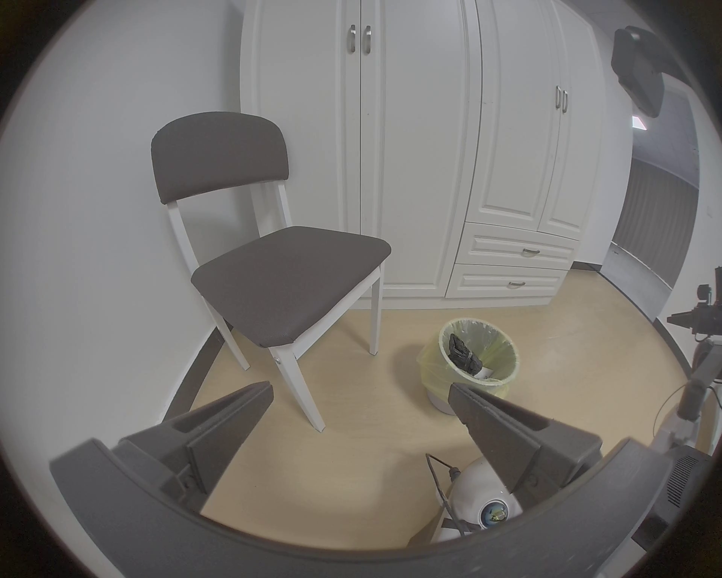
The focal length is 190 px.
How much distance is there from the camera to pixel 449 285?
0.84 metres

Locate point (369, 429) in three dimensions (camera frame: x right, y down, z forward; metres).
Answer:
(0.025, 0.405, 0.493)

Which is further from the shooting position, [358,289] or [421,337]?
[421,337]

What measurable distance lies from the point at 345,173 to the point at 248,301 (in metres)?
0.51

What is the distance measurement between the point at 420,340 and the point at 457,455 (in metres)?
0.45

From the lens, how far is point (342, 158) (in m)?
0.55

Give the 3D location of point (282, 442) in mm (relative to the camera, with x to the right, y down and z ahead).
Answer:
(-223, 436, 446)

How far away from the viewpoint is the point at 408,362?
686mm

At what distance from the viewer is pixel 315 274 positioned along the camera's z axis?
35.3 cm

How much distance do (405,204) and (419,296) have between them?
42.2 cm

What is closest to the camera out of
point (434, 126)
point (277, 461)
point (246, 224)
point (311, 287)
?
point (311, 287)

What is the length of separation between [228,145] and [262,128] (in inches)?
4.98

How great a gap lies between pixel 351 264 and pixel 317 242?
15.6 centimetres

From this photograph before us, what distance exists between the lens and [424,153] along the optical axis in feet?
1.76

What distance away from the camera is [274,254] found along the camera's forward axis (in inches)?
16.67

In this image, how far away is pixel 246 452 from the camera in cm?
40.5

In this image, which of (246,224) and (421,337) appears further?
(246,224)

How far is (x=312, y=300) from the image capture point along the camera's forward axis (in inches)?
11.47

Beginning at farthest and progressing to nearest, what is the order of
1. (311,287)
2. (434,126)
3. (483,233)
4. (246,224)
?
(246,224) > (483,233) > (434,126) > (311,287)

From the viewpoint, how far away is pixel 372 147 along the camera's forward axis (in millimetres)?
531

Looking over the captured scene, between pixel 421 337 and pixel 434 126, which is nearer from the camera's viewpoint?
pixel 434 126

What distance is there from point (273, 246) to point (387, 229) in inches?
16.17

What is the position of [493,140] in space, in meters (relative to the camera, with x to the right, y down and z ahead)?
(0.461, -0.516, 0.485)
